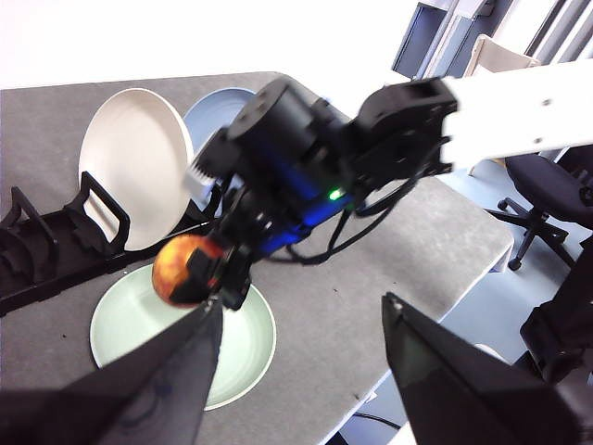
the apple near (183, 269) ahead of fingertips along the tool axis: 177mm
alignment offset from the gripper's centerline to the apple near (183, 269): left by 92mm, down by 76mm
